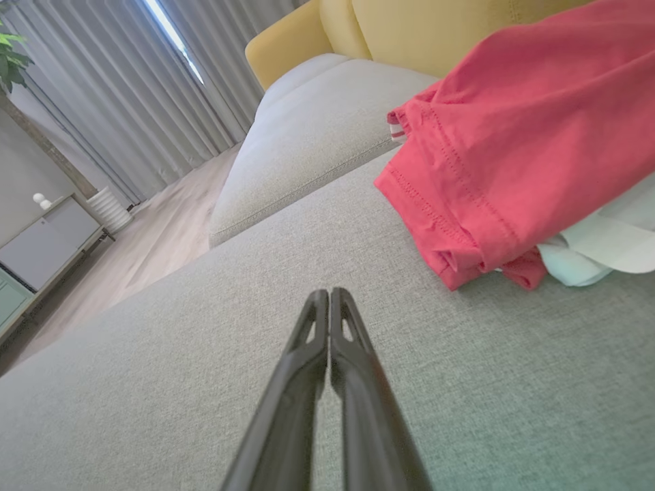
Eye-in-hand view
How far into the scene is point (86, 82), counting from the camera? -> 323.2 centimeters
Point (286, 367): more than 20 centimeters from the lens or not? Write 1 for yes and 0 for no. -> 0
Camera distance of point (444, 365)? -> 15.2 centimeters
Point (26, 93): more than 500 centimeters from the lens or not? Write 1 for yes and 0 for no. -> 0
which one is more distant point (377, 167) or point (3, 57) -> point (3, 57)
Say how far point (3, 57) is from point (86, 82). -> 83.7 centimeters
